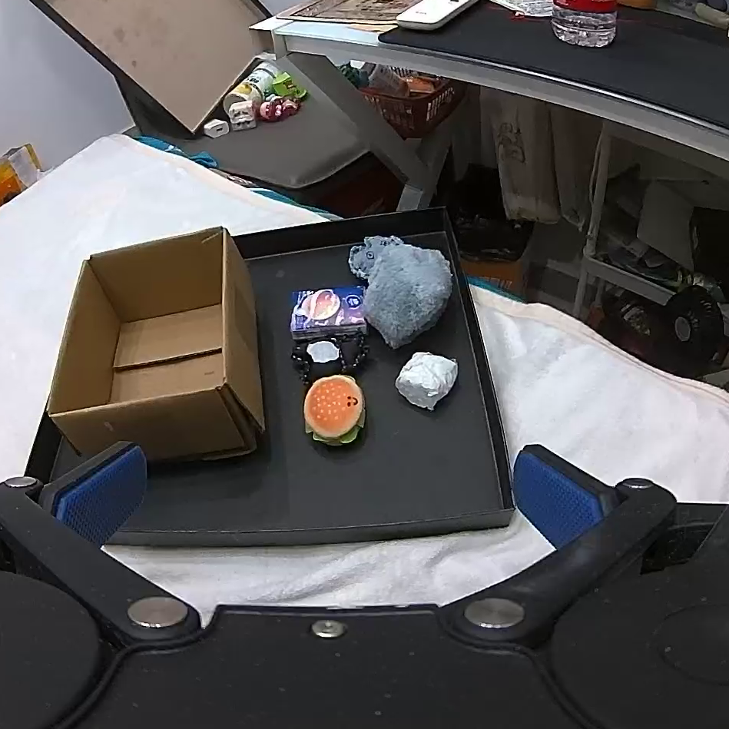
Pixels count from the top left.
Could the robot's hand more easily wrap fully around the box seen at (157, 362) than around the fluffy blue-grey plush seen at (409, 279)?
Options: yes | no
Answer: no
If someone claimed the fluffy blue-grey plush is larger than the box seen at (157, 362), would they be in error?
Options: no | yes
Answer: yes
